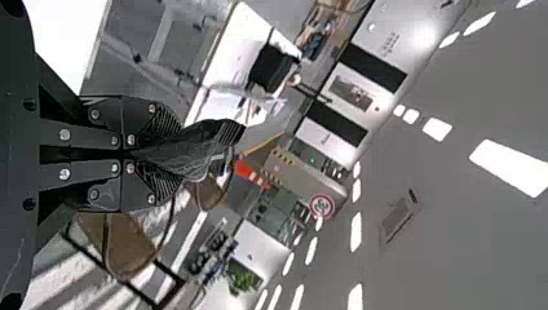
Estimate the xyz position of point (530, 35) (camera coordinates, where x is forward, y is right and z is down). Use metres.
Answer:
(3.704, 3.415, -1.584)

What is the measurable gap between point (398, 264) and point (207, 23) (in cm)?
335.0

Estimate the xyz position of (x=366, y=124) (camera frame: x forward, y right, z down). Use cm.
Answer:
(956.4, 314.8, -100.6)

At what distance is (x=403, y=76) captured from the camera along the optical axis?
29.498ft

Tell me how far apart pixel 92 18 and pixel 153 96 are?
1642mm

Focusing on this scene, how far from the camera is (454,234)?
2.65 metres

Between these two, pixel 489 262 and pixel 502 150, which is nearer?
pixel 489 262

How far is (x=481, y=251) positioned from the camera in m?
2.21

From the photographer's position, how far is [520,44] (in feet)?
12.51

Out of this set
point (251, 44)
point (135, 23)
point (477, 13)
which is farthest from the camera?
point (477, 13)

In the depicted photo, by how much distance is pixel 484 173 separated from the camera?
2.79 m

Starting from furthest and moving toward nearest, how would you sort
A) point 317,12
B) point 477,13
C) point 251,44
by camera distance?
point 477,13, point 317,12, point 251,44

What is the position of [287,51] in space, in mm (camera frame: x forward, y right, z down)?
(1713, 81, -633)

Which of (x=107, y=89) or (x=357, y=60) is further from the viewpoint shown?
(x=357, y=60)

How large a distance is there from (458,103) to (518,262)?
3.42 metres

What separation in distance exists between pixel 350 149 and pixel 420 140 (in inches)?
181.88

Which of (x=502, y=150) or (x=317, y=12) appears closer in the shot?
(x=502, y=150)

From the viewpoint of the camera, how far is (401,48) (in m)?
8.83

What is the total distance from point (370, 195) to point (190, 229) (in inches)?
149.46

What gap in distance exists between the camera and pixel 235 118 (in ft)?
5.15

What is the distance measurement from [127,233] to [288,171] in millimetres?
6882

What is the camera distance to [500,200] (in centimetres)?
233.5

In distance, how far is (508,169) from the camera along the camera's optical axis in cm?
245.2
